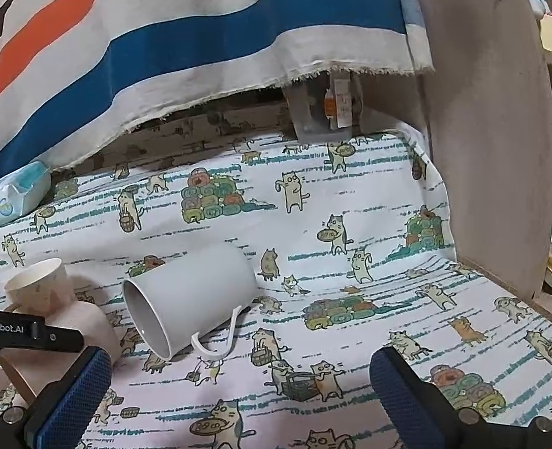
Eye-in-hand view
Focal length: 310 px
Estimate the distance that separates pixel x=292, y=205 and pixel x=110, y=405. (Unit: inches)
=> Just about 11.6 in.
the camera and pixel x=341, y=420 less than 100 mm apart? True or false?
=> False
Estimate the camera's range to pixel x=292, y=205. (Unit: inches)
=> Estimated at 15.1 in.
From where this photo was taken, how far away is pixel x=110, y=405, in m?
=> About 0.197 m from the camera.
